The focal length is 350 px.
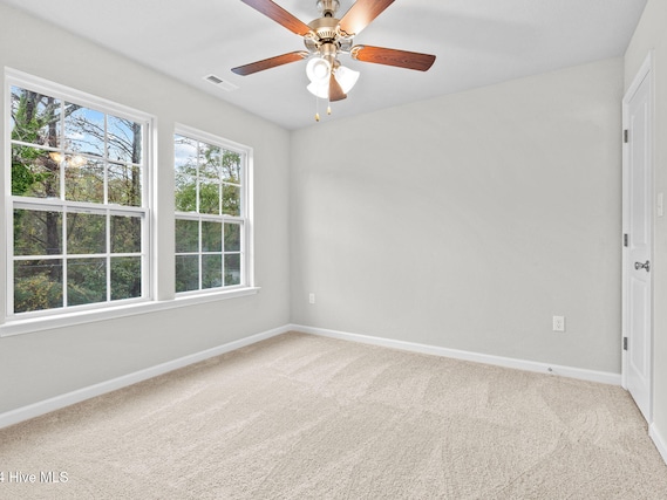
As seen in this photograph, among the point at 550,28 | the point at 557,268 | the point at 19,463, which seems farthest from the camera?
the point at 557,268

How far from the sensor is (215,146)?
3.61 meters

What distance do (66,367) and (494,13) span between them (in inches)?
143

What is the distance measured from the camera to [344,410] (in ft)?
7.71

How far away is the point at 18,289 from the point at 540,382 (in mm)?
3787

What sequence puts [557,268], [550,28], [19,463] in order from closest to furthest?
[19,463] → [550,28] → [557,268]

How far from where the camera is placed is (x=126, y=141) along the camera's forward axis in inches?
113

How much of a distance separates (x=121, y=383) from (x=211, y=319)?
0.93 m

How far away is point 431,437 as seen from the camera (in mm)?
2016

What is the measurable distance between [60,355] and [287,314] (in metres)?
2.45

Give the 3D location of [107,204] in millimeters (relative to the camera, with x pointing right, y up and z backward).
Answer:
(-1739, 351, -2711)

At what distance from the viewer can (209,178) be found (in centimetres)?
355

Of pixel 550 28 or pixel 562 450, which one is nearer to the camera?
pixel 562 450

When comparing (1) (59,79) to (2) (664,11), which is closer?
(2) (664,11)

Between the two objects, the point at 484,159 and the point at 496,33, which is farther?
the point at 484,159

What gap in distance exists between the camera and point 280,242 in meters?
4.36

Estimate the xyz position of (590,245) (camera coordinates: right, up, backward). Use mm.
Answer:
(2056, 37, -2789)

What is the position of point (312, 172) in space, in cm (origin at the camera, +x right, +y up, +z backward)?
(-26, 95, -429)

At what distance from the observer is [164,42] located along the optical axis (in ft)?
8.32

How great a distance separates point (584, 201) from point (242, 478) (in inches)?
121

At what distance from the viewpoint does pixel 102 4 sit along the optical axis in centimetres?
215

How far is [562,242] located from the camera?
2892 mm

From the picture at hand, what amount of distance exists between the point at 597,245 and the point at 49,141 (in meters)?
4.11
